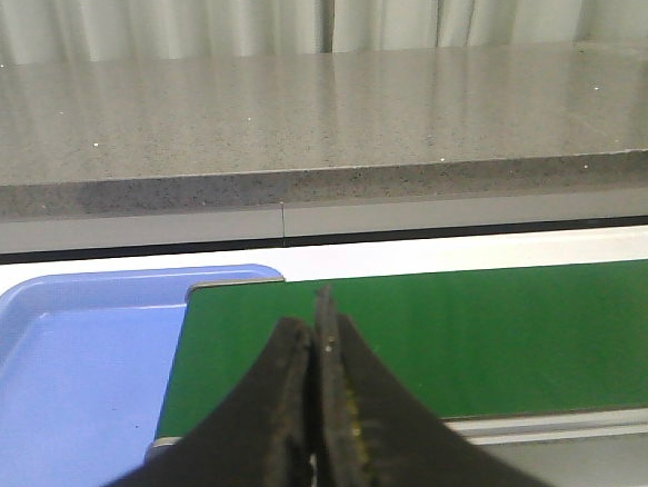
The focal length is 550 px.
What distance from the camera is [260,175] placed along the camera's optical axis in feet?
1.844

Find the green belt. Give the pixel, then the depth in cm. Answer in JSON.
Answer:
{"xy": [434, 334], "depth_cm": 37.8}

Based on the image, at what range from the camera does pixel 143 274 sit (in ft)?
1.651

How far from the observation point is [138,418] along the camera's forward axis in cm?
39.9

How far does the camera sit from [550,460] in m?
0.349

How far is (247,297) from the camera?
415 mm

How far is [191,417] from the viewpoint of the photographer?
1.047ft

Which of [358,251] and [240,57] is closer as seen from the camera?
[358,251]

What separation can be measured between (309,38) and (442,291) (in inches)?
28.07

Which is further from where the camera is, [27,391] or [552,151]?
[552,151]

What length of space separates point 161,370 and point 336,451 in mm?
386

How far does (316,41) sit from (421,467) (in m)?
1.010

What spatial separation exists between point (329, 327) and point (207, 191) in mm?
481

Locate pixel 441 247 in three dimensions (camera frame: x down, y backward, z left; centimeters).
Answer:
(0.4, -60.6, -12.9)

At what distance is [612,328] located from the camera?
15.05 inches

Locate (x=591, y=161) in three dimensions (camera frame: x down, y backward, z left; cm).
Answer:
(-8.6, -58.3, -28.0)

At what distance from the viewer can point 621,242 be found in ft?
2.009

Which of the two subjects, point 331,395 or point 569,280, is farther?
point 569,280

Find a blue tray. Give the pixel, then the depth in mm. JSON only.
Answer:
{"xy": [57, 385], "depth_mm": 427}
